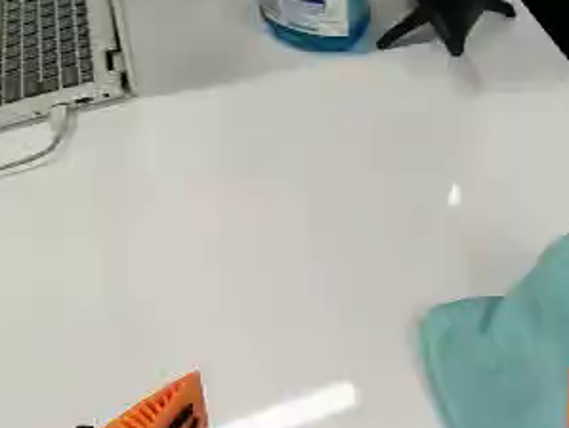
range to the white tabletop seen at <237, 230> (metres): 0.400
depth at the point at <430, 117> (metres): 0.433
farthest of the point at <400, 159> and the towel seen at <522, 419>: point at <400, 159>
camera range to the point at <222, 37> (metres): 0.536
